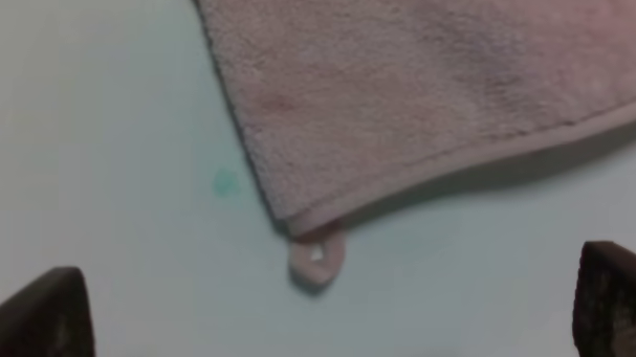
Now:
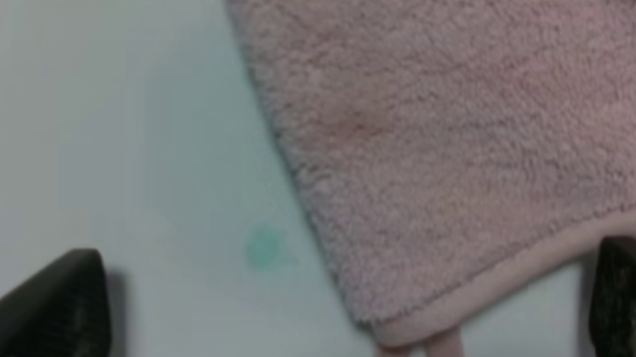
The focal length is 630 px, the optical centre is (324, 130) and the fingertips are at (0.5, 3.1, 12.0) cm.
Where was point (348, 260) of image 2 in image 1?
[270, 181]
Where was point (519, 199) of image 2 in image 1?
[372, 149]
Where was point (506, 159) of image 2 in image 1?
[365, 126]
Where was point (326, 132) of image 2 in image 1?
[262, 106]
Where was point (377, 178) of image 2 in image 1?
[289, 133]
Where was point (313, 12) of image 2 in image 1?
[257, 37]
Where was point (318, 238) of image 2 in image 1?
[254, 170]
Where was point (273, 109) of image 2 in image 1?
[232, 92]
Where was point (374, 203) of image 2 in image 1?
[286, 147]
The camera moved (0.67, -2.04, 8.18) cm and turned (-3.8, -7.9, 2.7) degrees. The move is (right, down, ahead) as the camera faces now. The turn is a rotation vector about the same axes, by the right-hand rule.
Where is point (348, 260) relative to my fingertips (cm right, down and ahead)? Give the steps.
In image 1: (270, 181)
Lens distortion: small
Without the rotation = (270, 181) rotated by (3.8, 7.9, -2.7) degrees = (359, 139)
Parallax in y = 139 - 260 = -121 px
Pixels from centre = 139 - 130 = 9 px
Depth = (focal length × move down - pixels from centre × move ahead) / parallax = (630 × (-2.04) - 9 × 8.18) / (-121) = (-1285.2 - 73.62) / (-121) = -1358.82 / (-121) = 11.2 cm
Right of the camera = (x - centre x) × depth / focal length = (348 - 324) × 11.2 / 630 = 0.4 cm
Down from the camera = (y - centre y) × depth / focal length = (260 - 130) × 11.2 / 630 = 2.3 cm
From the fingertips = (right, down, depth) - fingertips = (0.4, 2.3, 11.2) - (0.5, 3.1, 12.0) = (-0.1, -0.8, -0.8) cm
Between the fingers? yes
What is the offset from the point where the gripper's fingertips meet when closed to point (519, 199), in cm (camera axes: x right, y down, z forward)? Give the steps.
In image 1: (372, 149)
Lens distortion: small
Without the rotation = (372, 149) rotated by (3.8, 7.9, -2.7) degrees = (461, 103)
Parallax in y = 103 - 199 = -96 px
Pixels from centre = 103 - 130 = -27 px
Depth = (focal length × move down - pixels from centre × move ahead) / parallax = (630 × (-2.04) - (-27) × 8.18) / (-96) = (-1285.2 - (-220.86)) / (-96) = -1064.34 / (-96) = 11.1 cm
Right of the camera = (x - centre x) × depth / focal length = (519 - 324) × 11.1 / 630 = 3.4 cm
Down from the camera = (y - centre y) × depth / focal length = (199 - 130) × 11.1 / 630 = 1.2 cm
From the fingertips = (right, down, depth) - fingertips = (3.4, 1.2, 11.1) - (0.5, 3.1, 12.0) = (2.9, -1.9, -0.9) cm
Between the fingers? no
